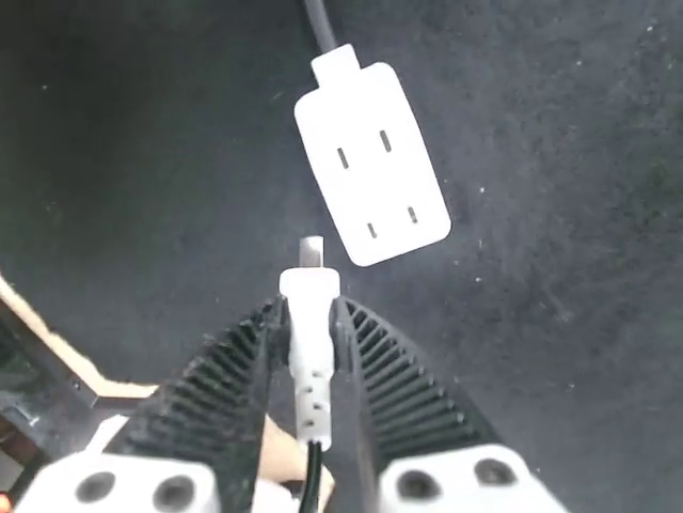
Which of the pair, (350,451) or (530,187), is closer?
(530,187)

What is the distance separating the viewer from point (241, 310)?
0.173 metres

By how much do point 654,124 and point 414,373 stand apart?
0.353 feet

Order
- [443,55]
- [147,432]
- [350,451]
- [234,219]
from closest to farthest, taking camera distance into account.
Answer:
[147,432]
[443,55]
[234,219]
[350,451]

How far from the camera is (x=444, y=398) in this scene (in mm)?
88

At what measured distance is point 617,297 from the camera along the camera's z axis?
6.52 inches

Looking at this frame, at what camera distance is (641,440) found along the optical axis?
0.637 ft

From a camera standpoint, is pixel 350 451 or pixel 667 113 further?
pixel 350 451

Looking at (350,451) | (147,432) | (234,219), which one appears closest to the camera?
(147,432)

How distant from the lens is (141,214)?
0.157 m

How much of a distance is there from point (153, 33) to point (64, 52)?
1.04 inches

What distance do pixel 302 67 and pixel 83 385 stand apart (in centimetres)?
14.7

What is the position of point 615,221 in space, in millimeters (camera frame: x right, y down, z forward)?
(88, -9, 154)

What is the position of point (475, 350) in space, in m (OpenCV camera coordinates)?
(0.051, 0.036, 0.177)

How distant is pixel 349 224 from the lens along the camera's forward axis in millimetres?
155

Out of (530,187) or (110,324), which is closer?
(530,187)

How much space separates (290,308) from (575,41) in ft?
0.342

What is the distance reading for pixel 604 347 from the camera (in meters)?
0.175

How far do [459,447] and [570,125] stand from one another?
10.3 centimetres

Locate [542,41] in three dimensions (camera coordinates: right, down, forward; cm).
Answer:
(5.6, -5.6, 13.1)

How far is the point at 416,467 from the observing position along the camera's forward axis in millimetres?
73

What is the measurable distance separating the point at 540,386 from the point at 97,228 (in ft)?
0.550

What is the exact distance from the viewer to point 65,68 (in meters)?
0.138
